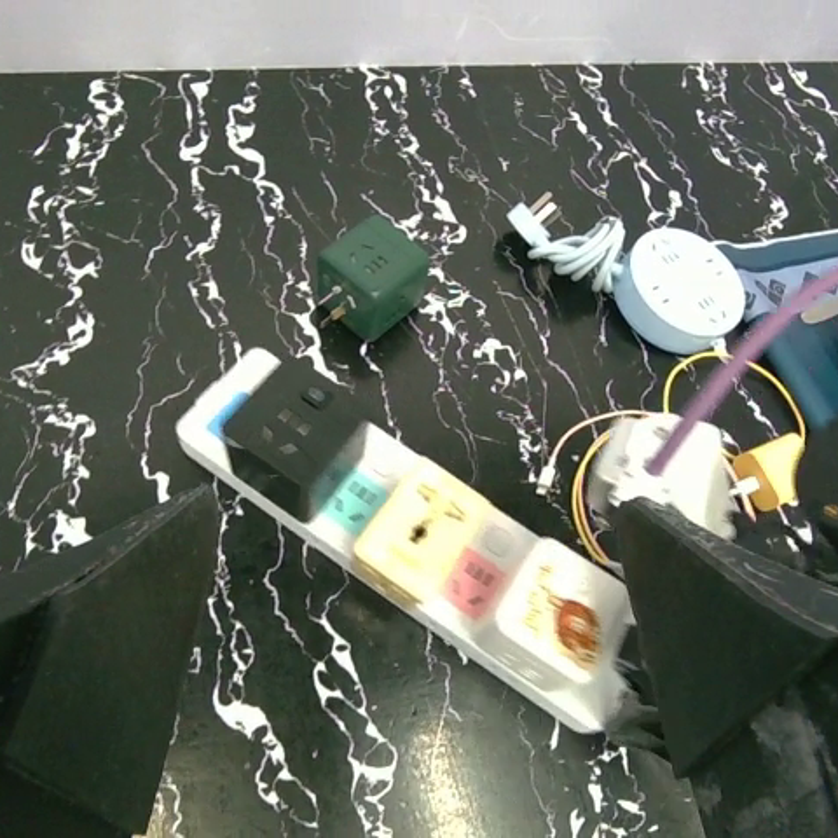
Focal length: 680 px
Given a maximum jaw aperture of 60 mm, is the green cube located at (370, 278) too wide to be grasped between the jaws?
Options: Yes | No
Yes
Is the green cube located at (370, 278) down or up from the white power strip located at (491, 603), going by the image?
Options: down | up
up
